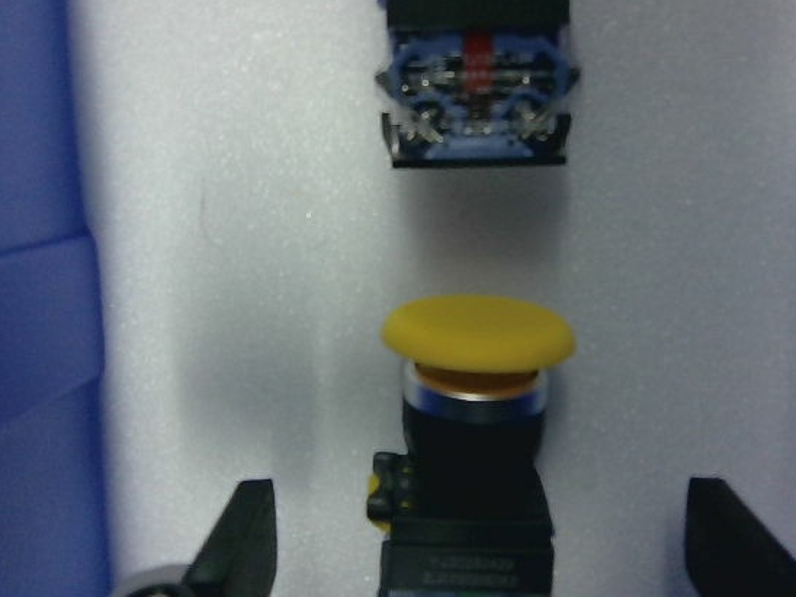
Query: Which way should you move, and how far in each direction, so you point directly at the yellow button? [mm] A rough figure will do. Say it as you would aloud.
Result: Three millimetres left, forty-two millimetres up.
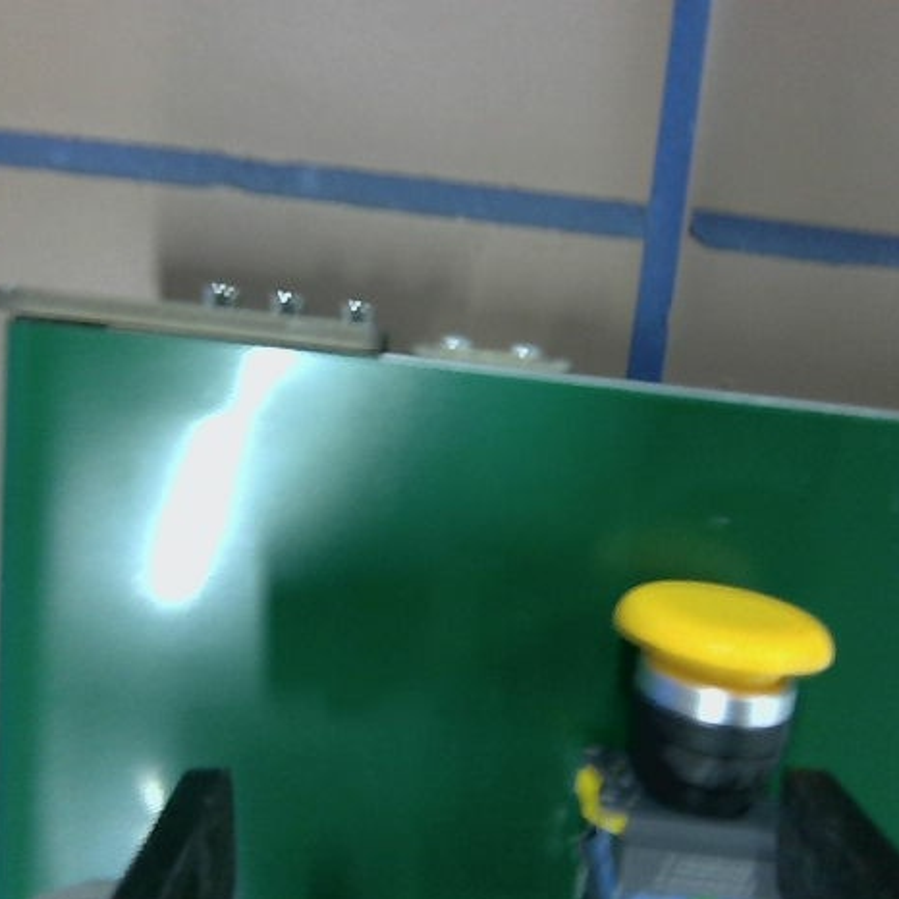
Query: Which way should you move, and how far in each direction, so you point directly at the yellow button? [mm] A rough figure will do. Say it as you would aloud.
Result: Thirty-nine millimetres right, twenty-two millimetres up.
